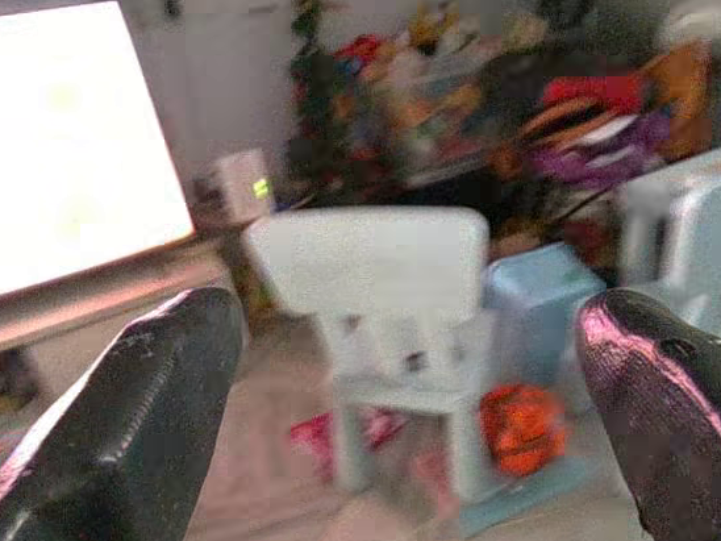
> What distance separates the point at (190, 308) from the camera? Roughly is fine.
8 cm
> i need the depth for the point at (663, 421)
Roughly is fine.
7 cm
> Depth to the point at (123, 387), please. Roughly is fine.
7 cm
